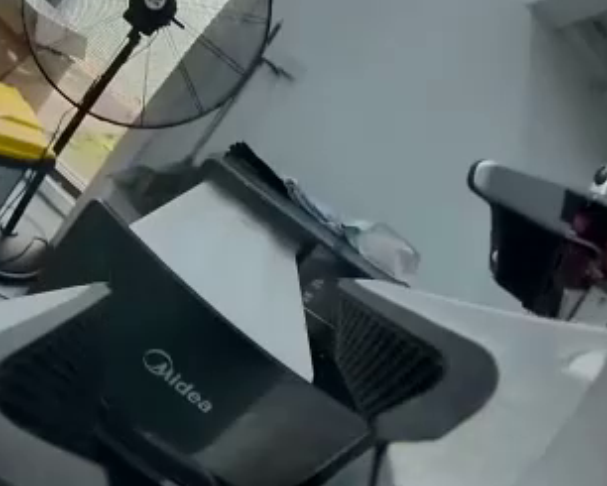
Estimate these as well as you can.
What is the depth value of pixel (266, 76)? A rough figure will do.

1026 millimeters

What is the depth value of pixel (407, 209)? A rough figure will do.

1350 millimeters

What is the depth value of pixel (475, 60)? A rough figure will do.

1185 millimeters

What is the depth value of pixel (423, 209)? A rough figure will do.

1368 millimeters

